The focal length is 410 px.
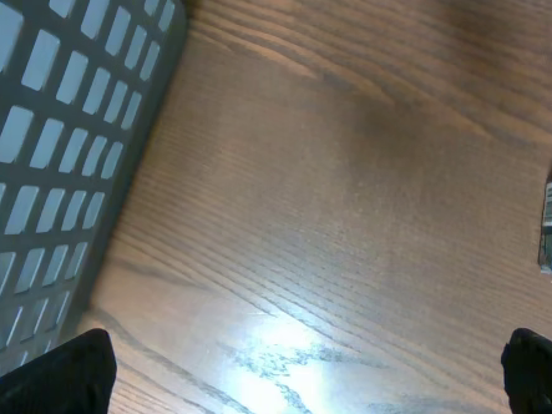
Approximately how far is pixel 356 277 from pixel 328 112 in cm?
12.5

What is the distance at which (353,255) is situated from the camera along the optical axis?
0.971ft

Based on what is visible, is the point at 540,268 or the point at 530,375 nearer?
the point at 530,375

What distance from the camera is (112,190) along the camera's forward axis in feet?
0.979

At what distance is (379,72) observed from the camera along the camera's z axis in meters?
0.300

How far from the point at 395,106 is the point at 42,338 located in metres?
0.294

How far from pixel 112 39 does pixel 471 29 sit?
245 millimetres

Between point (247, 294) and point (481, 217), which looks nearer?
point (481, 217)

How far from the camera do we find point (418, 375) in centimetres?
28.2

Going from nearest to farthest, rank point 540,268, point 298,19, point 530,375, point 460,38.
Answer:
point 530,375, point 540,268, point 460,38, point 298,19

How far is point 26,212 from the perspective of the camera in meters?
0.215

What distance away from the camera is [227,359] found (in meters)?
0.310

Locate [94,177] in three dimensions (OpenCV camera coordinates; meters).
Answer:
(-0.115, -0.019, 0.266)

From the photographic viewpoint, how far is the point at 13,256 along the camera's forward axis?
0.217m

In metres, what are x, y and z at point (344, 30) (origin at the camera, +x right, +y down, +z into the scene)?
(0.053, -0.135, 0.308)

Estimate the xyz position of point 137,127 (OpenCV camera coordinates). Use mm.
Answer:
(-100, -57, 301)

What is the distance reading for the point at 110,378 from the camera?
3.80 inches

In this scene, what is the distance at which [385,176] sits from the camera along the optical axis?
295 mm

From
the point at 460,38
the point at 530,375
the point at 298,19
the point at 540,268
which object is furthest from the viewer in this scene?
the point at 298,19

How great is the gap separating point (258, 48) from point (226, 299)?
0.198m

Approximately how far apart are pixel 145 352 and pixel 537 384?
0.301 m

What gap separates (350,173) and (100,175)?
17.3 cm

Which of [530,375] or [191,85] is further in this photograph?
[191,85]
